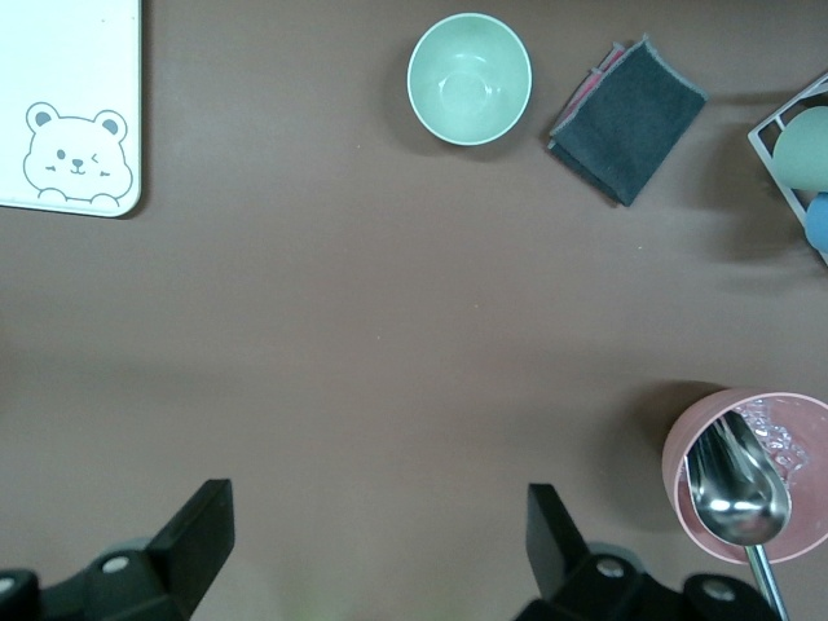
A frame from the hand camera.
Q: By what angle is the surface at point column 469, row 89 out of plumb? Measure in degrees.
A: Approximately 83 degrees
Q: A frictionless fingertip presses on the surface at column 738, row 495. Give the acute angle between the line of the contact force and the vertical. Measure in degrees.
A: Approximately 32 degrees
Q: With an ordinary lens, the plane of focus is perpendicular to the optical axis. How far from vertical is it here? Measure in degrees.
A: Approximately 80 degrees
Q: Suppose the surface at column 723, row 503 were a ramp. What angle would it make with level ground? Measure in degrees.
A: Approximately 29 degrees
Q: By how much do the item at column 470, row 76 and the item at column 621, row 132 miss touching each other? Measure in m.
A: Approximately 0.042 m
